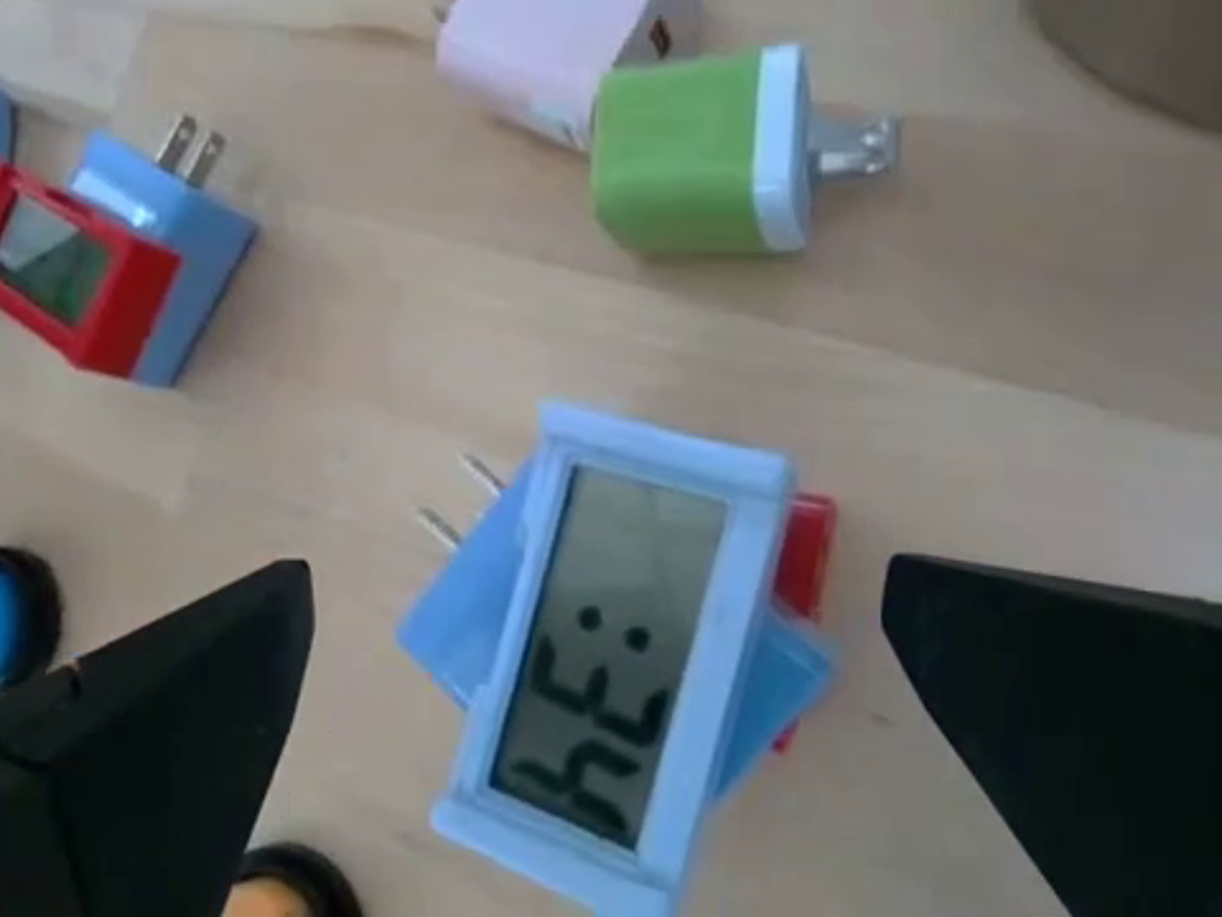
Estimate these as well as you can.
[INFO] the grey display measured width: 2.1 centimetres.
[INFO] deeper of the red-and-blue block and the green-and-pink plug: The red-and-blue block.
[INFO] the grey display real-world length: 4.6 centimetres.
[INFO] direct distance the green-and-pink plug at [701, 138]–the grey display at [617, 653]: 9.6 centimetres.
